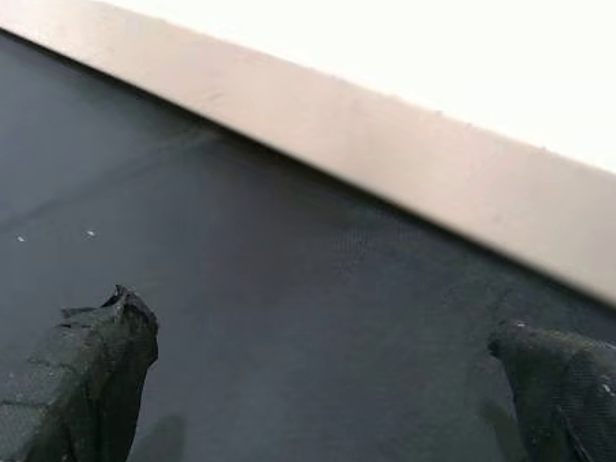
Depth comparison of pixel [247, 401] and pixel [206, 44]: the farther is pixel [206, 44].
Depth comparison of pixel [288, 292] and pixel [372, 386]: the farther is pixel [288, 292].
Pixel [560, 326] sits 5.5 in from the camera.
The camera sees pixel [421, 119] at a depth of 6.0 in.
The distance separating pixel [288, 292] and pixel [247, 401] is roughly 1.5 in.
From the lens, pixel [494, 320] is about 6.1 in away.
